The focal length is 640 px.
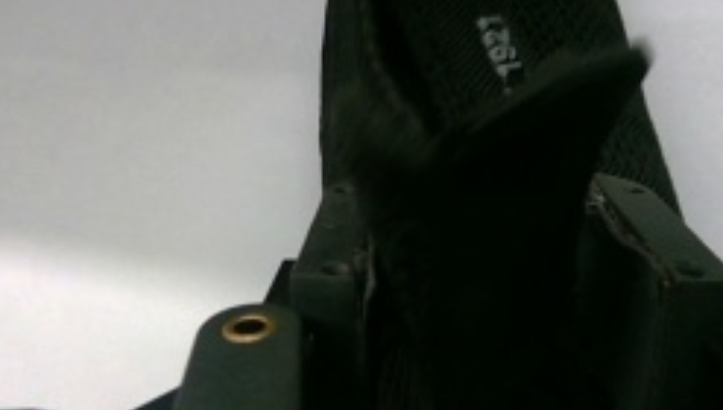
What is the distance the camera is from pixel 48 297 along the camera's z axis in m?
0.220

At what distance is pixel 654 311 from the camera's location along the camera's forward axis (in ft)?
0.242

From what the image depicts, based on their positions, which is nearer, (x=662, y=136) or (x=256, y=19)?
(x=662, y=136)

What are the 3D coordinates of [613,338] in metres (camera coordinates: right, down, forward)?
(0.034, 0.018, 0.084)

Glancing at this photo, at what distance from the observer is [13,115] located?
11.42 inches

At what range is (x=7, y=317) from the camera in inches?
8.65

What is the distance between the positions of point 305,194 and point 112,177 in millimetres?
80

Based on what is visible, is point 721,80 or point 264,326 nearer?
point 264,326

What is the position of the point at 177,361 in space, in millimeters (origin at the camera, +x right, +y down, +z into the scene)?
(-53, 45, 193)

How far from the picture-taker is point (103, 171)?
25.3 centimetres

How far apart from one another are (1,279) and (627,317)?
21.8 cm

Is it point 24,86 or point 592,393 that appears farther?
point 24,86

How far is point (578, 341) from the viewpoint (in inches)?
3.56

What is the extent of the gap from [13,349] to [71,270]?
29 mm

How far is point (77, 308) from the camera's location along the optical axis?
21.4 centimetres

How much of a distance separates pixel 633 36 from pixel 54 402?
228 mm

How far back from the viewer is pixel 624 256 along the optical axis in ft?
0.264

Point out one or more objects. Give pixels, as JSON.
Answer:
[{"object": "held shoe", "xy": [496, 24]}]
